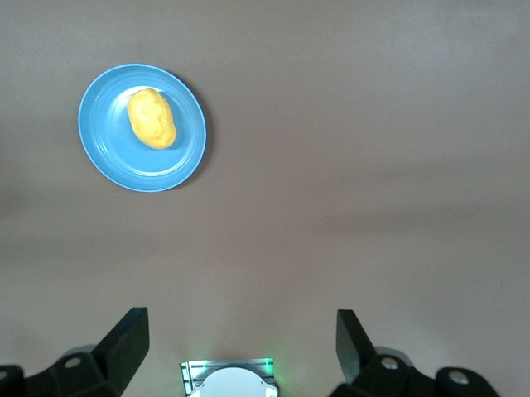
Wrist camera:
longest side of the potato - 89 millimetres
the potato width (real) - 61 millimetres
